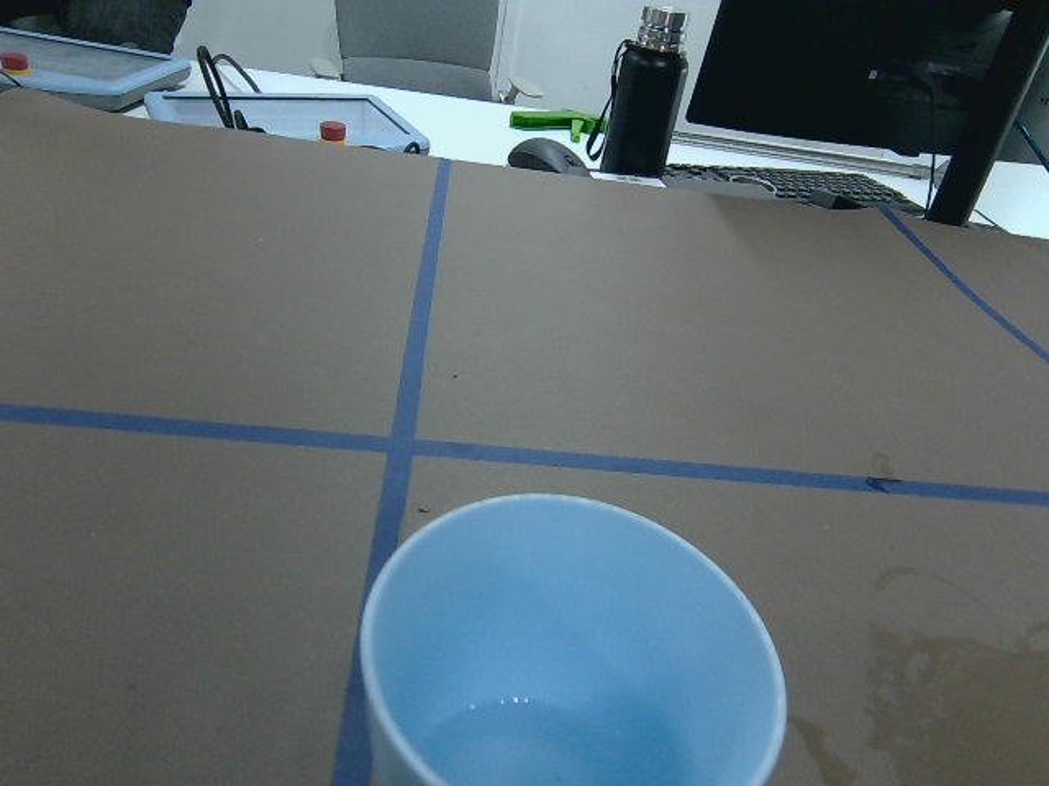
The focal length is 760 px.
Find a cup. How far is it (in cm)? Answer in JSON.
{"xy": [551, 639], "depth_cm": 18.5}
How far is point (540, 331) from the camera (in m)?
0.415
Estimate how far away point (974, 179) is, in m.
0.743
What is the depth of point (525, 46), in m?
2.312
